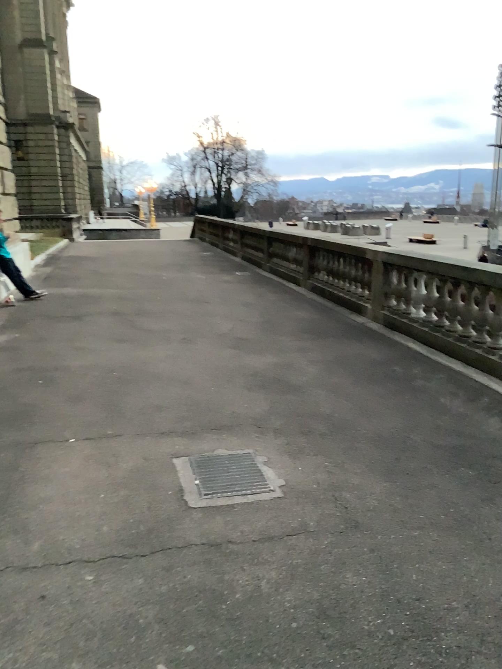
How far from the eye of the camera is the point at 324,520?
9.95ft

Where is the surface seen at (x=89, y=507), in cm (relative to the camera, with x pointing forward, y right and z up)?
(310, -90, -100)

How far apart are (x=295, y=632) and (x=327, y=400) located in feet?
8.78

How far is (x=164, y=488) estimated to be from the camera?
331 centimetres

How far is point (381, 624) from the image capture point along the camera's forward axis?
2.31 m

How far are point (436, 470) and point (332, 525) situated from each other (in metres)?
1.03

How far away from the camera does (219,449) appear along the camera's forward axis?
385 cm

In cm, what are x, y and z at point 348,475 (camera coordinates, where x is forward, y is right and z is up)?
(354, 62, -94)

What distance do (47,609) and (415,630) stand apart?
1536mm

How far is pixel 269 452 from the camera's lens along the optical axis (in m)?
3.84

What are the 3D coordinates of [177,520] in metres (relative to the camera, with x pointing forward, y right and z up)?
(3.00, -0.39, -1.04)

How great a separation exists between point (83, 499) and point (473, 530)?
84.9 inches

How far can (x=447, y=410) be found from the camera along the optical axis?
184 inches

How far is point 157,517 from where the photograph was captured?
301 cm

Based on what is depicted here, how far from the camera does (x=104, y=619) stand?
2.29m

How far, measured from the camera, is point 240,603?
2393mm
